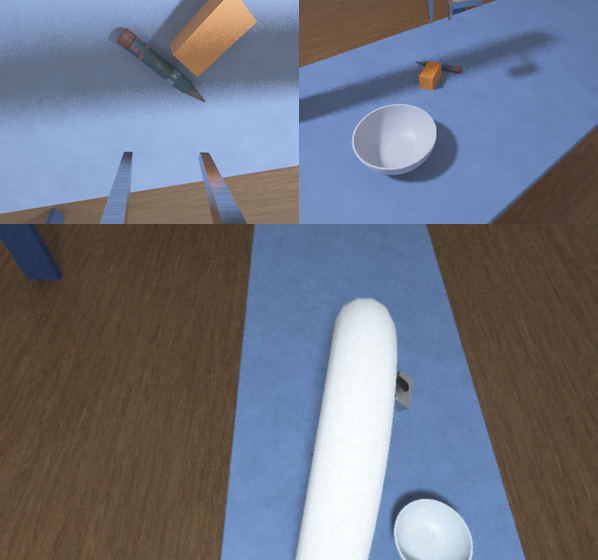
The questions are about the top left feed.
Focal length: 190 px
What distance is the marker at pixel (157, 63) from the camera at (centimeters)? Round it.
Depth: 20 centimeters.
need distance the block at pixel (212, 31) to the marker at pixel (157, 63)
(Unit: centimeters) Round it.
I get 6 centimeters.
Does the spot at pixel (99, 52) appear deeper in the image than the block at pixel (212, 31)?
yes
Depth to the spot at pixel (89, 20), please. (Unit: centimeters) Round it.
Maybe 19 centimeters.
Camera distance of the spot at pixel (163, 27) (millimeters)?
The spot at pixel (163, 27) sits about 198 millimeters away.
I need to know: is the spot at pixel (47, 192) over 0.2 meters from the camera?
yes
